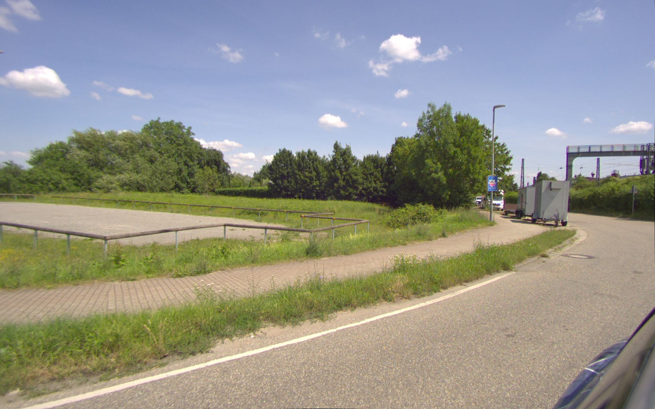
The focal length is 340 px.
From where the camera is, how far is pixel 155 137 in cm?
7932

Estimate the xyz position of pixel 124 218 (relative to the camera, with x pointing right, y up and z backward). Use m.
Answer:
(-15.51, -1.39, -26.41)

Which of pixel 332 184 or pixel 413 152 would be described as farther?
pixel 332 184

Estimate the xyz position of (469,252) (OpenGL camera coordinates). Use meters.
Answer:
(3.72, -1.27, -8.58)

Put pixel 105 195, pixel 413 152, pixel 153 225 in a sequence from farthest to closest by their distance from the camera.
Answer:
pixel 105 195 → pixel 413 152 → pixel 153 225

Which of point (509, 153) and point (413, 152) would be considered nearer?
point (413, 152)

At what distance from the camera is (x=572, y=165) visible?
171ft

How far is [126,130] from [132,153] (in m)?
4.69

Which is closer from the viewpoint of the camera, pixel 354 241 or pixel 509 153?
pixel 354 241

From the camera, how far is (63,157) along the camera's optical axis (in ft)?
207

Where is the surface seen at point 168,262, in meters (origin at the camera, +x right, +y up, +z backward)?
(-3.59, -1.38, -7.86)

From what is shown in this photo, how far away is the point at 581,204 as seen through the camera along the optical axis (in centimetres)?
4082

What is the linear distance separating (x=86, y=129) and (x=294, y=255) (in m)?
74.2

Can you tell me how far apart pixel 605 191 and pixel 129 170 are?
2969 inches

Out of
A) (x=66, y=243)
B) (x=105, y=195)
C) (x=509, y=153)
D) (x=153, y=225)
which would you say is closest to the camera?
(x=66, y=243)

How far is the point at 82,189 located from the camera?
60661 millimetres

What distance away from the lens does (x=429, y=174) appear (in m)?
29.8

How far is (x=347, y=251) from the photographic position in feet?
32.8

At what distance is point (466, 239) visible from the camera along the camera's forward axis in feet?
42.1

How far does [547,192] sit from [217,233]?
64.9ft

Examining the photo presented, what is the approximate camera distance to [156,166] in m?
72.6

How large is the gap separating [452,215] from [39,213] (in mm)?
34011

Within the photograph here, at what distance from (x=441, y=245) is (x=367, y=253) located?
2.96 m
